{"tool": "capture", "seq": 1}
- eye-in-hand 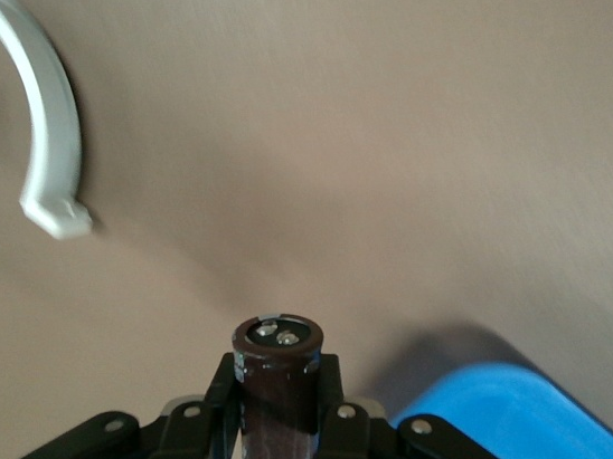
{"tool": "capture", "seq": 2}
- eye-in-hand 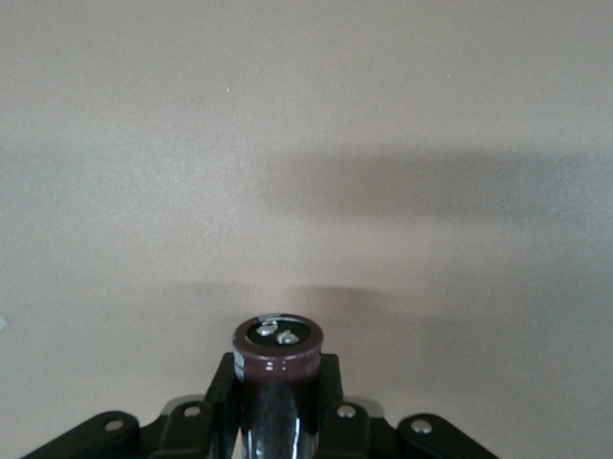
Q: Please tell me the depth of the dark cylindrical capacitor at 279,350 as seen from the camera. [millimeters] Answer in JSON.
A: {"value_mm": 132}
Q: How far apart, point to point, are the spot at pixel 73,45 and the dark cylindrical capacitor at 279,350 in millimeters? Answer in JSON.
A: {"value_mm": 175}
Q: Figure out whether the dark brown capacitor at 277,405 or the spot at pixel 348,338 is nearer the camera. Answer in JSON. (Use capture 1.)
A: {"value": "dark brown capacitor at 277,405"}
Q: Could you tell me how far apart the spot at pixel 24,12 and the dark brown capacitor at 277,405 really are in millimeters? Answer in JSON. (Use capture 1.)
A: {"value_mm": 238}
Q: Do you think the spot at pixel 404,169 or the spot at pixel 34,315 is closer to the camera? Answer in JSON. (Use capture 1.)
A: {"value": "spot at pixel 404,169"}
